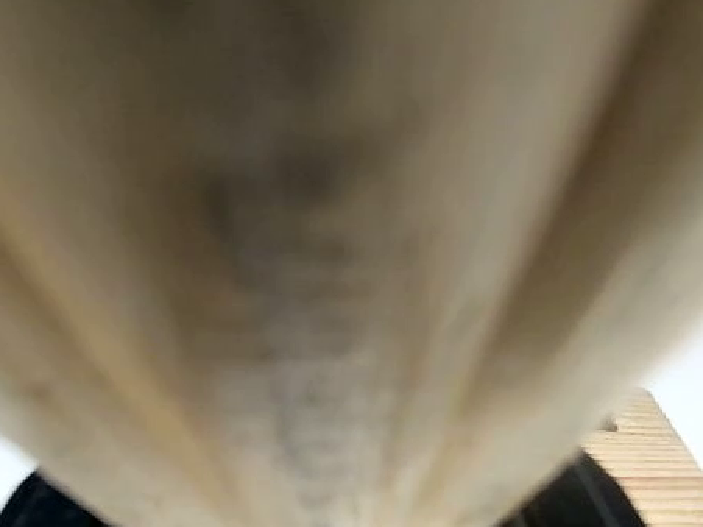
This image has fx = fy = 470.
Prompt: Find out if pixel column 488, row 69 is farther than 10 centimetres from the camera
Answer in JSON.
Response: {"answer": false}

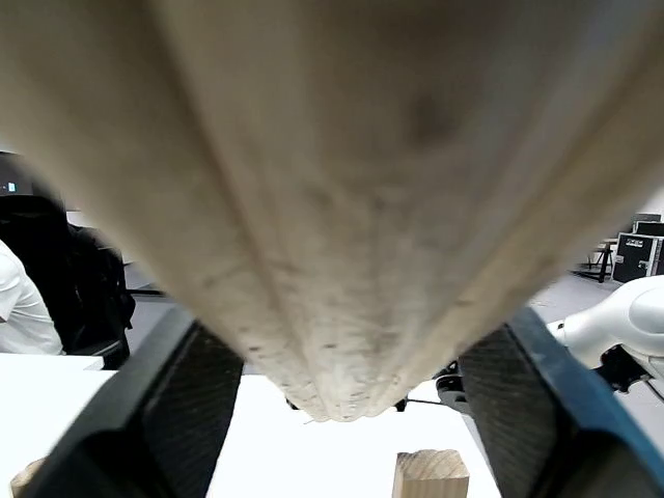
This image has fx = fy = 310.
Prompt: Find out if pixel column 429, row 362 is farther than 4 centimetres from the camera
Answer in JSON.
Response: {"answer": true}

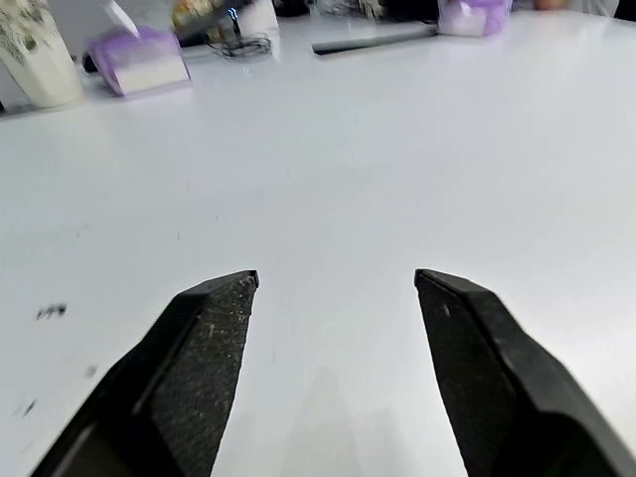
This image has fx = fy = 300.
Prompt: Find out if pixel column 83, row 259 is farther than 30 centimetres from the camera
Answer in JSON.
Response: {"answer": false}

